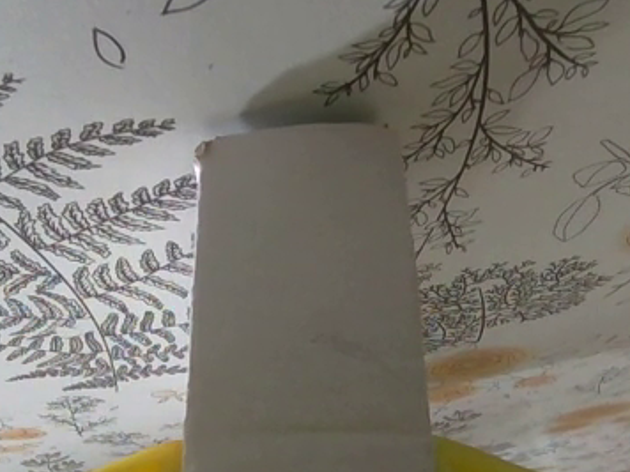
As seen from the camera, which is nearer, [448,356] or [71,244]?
[71,244]

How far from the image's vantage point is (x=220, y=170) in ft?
0.299

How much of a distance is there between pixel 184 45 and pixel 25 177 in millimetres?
37

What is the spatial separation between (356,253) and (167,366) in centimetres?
12.5

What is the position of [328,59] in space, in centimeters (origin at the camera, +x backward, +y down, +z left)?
(-8.8, -2.3, -0.2)

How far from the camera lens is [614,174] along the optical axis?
0.417ft

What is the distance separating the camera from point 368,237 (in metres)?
0.088

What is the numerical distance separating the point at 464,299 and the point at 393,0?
112 millimetres

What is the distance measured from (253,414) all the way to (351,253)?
0.075 feet

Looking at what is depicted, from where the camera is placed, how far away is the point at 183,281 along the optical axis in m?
0.144

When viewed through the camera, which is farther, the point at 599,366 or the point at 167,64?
the point at 599,366

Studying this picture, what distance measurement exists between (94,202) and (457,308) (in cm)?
10.7

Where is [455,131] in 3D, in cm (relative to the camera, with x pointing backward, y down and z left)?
(-10.7, -1.6, -2.2)

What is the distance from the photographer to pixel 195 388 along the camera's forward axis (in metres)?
0.082

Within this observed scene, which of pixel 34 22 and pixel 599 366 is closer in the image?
pixel 34 22

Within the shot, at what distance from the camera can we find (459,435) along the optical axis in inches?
15.01

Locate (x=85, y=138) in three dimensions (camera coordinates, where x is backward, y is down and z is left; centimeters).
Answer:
(-9.5, -1.4, 3.2)

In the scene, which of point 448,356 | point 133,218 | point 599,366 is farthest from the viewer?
point 599,366

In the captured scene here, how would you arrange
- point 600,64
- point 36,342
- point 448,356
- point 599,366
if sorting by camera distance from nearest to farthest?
point 600,64 → point 36,342 → point 448,356 → point 599,366

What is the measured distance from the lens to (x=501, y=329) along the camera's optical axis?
0.209 m

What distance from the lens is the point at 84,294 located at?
0.469ft

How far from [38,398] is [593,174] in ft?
0.553

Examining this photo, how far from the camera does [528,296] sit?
18.3 centimetres
